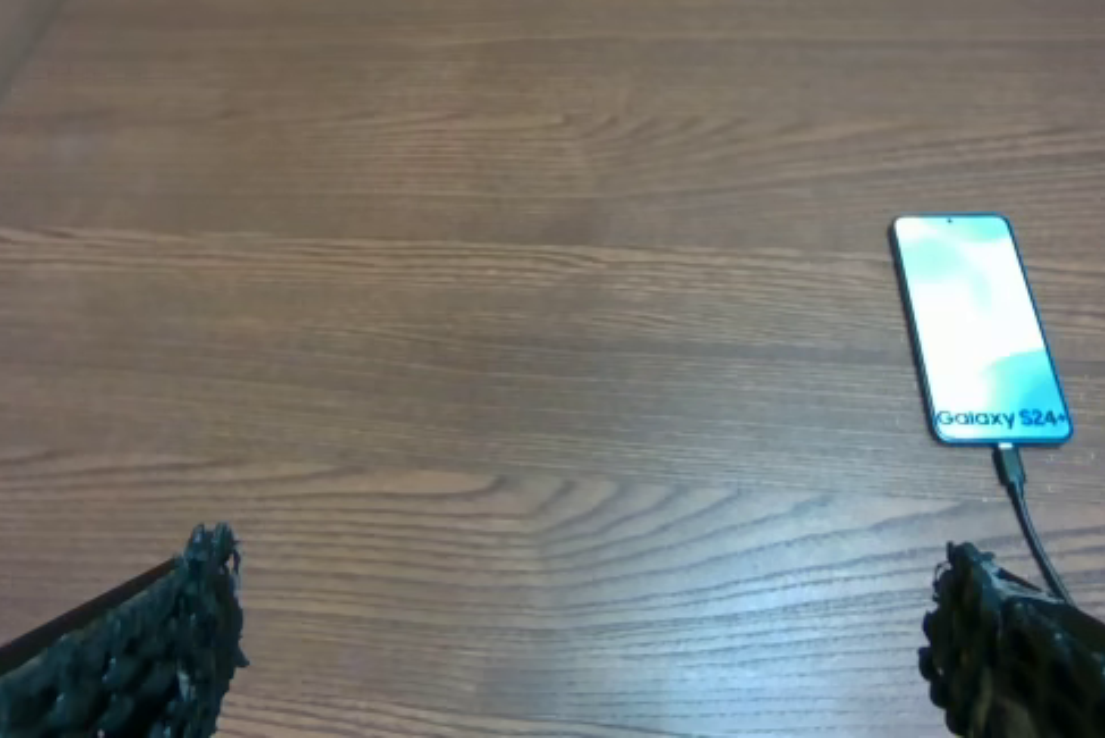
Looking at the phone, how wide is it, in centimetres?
Somewhere near 7.6 cm.
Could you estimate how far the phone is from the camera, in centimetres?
I'd say 43.1 cm.
